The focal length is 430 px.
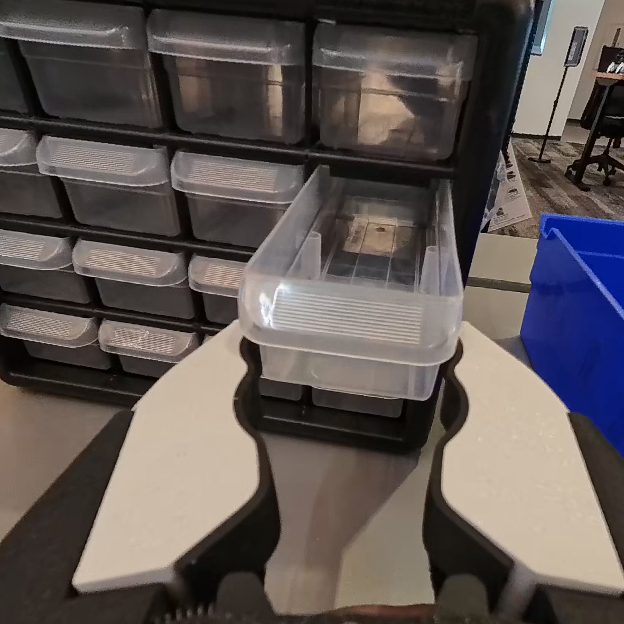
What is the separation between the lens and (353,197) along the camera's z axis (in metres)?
0.180

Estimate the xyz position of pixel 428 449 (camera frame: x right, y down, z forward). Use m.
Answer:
(0.072, 0.085, 0.244)

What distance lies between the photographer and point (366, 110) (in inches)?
6.63

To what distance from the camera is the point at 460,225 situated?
169mm

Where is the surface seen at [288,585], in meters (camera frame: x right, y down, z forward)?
(-0.010, 0.122, 0.177)

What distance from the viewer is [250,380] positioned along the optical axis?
10.0cm

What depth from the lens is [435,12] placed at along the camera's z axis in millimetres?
140

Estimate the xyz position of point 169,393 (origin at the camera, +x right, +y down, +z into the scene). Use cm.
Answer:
(-3.1, 1.9, 9.7)

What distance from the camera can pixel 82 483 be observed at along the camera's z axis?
2.98 inches

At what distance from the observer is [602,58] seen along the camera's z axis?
3.554 m

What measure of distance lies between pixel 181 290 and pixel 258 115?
0.313 ft

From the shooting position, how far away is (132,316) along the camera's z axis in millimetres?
247

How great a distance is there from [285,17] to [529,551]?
0.175 m

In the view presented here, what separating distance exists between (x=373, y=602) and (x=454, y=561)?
5.25 inches

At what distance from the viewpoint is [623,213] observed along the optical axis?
3.123 m
